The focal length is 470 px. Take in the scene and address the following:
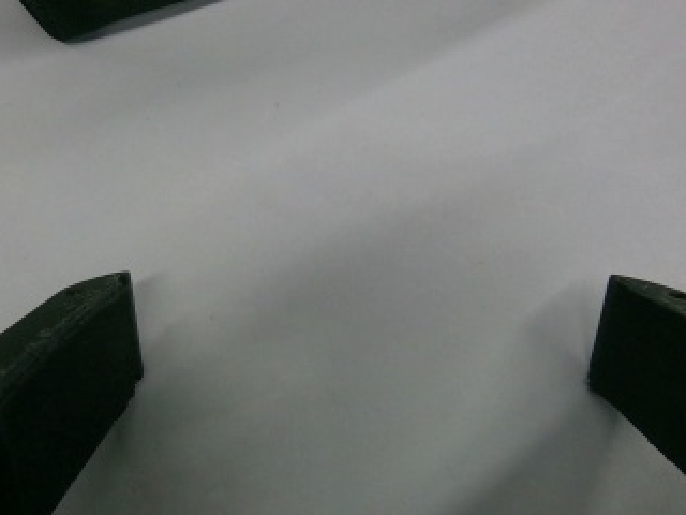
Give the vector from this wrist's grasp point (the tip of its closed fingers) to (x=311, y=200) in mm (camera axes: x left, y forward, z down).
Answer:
(13, 4, -22)

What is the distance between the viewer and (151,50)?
138mm

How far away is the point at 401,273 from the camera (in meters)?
0.11

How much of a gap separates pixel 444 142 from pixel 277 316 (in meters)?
0.07

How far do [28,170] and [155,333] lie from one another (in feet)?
0.20

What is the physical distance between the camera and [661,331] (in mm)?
73

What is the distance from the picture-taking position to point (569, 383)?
0.10 m

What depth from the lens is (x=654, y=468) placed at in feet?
0.29

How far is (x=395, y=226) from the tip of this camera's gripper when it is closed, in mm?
17

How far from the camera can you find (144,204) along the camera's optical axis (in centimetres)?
11.5

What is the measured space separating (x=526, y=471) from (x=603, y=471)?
0.60 inches

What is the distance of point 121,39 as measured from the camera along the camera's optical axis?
13.9 cm

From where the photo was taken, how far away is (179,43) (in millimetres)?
139

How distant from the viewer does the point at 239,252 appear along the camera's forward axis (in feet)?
0.36

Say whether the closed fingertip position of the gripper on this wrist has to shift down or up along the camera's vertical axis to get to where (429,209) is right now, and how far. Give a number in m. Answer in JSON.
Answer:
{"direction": "up", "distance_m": 0.020}

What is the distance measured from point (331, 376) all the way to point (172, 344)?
0.116ft

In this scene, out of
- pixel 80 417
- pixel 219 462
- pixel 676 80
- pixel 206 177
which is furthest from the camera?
pixel 676 80

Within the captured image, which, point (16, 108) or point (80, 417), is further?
point (16, 108)

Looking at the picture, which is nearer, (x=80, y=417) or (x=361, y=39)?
(x=80, y=417)

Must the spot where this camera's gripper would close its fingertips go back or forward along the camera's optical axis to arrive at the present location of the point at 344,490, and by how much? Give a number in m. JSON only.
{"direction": "back", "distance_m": 0.024}

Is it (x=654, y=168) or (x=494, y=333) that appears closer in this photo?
(x=494, y=333)

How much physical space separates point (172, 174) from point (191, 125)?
0.055 feet

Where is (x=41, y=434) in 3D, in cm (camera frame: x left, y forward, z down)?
(3.9, 5.8, 2.3)

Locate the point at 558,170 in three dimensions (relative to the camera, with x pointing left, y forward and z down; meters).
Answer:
(-0.056, 0.124, -0.023)

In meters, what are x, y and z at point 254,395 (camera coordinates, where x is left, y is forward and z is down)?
(0.019, 0.097, 0.029)

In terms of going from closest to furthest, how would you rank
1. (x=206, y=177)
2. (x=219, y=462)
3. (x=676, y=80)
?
1. (x=219, y=462)
2. (x=206, y=177)
3. (x=676, y=80)

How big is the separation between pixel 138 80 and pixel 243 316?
0.08 m
